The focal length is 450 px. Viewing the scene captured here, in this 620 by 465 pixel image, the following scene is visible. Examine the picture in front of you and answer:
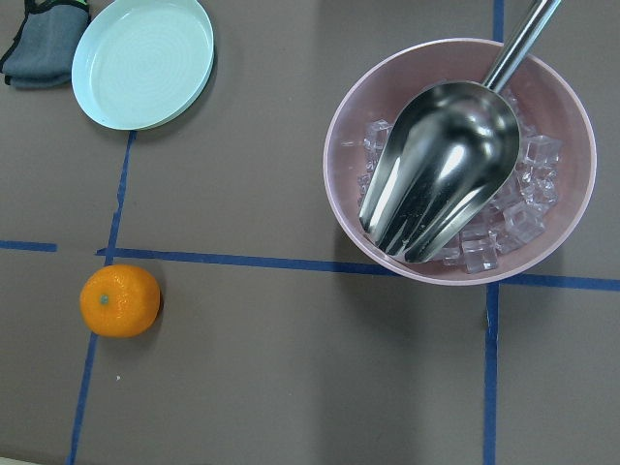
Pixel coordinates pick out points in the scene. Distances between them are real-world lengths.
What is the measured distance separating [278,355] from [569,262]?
279 millimetres

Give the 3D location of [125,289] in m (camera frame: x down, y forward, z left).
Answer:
(0.056, 0.431, 0.179)

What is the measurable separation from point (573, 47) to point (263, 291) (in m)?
0.39

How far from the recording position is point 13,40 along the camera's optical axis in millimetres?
605

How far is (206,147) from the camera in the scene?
50.2cm

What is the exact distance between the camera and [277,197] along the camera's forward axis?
471 millimetres

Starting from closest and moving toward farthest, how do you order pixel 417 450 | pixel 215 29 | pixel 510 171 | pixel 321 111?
pixel 510 171
pixel 417 450
pixel 321 111
pixel 215 29

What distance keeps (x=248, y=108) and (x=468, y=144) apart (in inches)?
10.06

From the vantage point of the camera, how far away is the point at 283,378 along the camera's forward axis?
16.92 inches

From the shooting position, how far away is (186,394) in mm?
447

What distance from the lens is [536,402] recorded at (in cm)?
37.8

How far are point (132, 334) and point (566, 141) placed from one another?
0.43m

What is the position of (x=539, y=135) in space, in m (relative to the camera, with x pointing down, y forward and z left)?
(-0.081, 0.377, -0.192)

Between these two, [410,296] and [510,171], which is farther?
[410,296]

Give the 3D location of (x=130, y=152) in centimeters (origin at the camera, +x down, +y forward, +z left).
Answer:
(-9.2, 52.4, 21.1)

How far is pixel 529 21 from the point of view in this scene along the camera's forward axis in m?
0.33

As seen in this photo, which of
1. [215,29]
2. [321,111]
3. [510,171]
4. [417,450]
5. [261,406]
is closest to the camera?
[510,171]

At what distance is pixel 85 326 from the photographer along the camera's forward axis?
488 millimetres

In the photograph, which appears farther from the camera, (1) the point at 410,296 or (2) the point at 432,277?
(1) the point at 410,296

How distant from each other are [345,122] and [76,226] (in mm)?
342

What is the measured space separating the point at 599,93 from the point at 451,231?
0.22m

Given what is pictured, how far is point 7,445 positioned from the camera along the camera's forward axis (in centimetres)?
47.9

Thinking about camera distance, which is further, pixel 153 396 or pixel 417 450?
pixel 153 396
